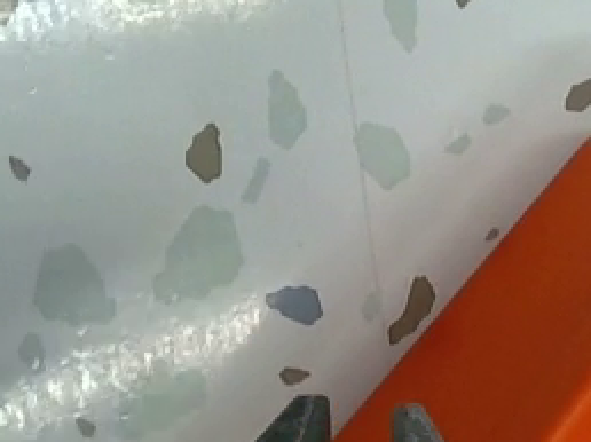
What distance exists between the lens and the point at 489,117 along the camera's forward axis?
0.775 ft

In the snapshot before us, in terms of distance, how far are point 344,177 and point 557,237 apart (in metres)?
0.06

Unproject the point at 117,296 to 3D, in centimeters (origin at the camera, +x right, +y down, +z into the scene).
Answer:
(-3.7, 1.6, 19.6)

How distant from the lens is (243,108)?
0.20 metres

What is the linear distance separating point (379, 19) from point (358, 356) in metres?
0.08

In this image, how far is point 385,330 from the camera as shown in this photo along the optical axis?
230mm

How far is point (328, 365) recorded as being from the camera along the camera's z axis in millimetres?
223

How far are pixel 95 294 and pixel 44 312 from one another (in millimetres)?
11

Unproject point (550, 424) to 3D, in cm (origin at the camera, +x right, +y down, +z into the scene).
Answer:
(5.3, 4.3, 18.0)

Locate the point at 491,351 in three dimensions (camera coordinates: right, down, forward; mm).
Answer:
(47, 31, 210)

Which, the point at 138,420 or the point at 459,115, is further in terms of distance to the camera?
the point at 459,115

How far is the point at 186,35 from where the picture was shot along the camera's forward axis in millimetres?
195

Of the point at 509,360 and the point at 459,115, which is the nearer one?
the point at 509,360

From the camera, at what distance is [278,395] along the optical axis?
21.8 centimetres

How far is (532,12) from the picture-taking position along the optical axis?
0.24m

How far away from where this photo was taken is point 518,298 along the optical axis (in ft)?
0.71

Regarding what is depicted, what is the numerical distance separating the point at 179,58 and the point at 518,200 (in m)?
0.10

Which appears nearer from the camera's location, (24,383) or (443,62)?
(24,383)

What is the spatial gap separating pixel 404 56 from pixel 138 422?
107 mm

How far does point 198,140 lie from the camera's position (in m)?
0.20

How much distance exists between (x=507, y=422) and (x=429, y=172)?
71 millimetres
